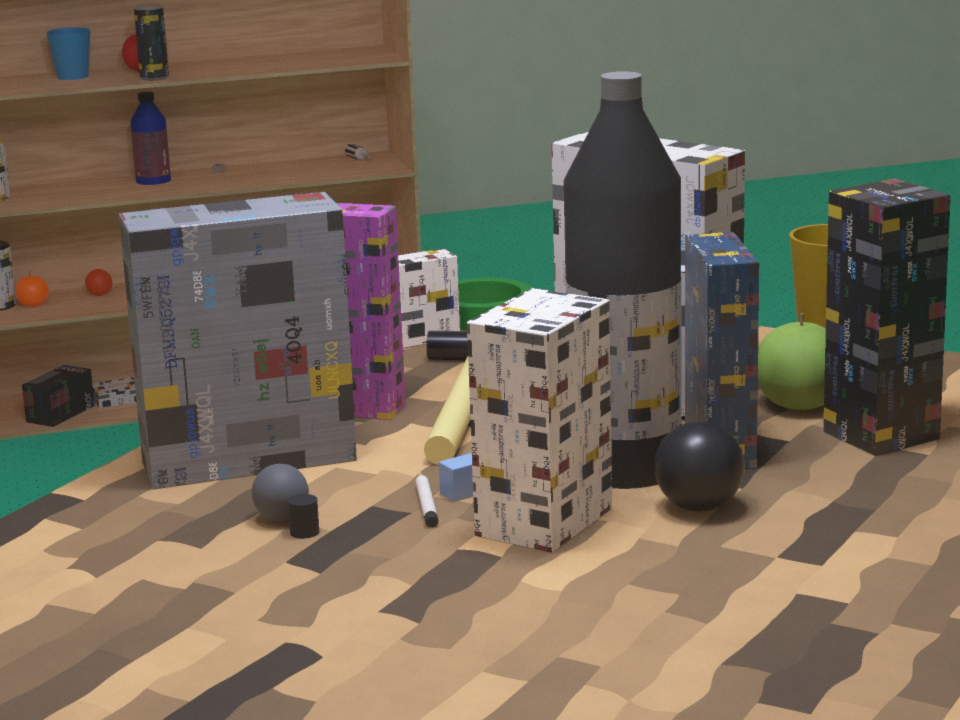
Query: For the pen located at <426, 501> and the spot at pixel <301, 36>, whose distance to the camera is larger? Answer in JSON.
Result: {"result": "spot at pixel <301, 36>"}
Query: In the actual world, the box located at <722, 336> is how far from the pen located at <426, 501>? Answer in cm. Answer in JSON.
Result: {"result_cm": 26}
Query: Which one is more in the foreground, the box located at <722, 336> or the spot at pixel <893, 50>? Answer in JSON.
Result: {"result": "box located at <722, 336>"}
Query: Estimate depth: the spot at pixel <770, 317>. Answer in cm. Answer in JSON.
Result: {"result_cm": 427}
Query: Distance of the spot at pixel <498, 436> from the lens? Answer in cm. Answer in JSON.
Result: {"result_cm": 141}
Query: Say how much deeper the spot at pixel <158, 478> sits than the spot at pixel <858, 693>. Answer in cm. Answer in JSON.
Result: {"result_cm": 35}
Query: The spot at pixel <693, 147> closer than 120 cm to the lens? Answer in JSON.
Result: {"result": false}
